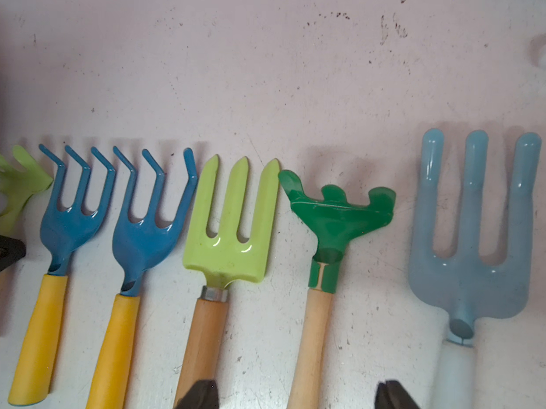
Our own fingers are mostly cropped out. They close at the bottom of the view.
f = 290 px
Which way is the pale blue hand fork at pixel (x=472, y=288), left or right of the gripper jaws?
Right.

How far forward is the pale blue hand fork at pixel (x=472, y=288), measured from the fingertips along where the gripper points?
79 millimeters.

